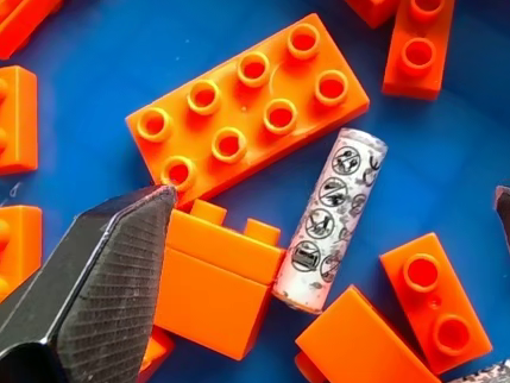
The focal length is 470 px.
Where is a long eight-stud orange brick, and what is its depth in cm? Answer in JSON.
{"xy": [247, 108], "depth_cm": 13.4}
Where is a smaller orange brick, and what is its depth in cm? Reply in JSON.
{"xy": [438, 302], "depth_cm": 11.7}
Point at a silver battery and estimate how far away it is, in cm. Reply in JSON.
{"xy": [328, 220], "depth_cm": 12.2}
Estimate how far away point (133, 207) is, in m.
0.081
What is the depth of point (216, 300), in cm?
11.8
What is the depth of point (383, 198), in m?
0.136
